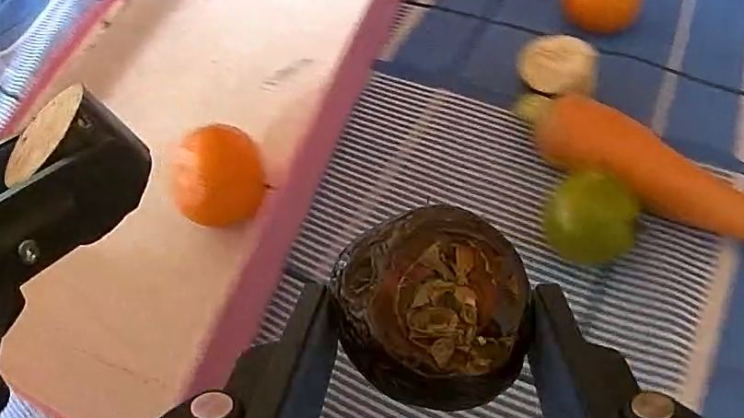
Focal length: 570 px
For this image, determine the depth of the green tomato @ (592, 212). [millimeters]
Around 177 mm.
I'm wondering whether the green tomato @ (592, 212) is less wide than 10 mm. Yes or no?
no
